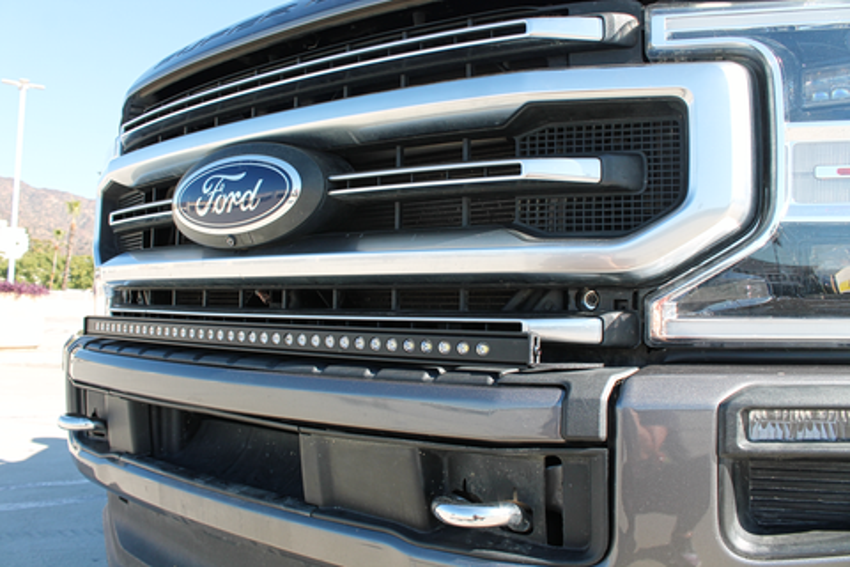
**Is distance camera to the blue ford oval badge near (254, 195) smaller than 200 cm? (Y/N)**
Y

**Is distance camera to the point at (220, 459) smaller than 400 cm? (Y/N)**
Y

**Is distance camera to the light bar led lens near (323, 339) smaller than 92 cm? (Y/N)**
N

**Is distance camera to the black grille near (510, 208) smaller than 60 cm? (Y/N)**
N

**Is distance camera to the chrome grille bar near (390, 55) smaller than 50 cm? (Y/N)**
N

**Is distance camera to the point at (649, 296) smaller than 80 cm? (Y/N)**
N

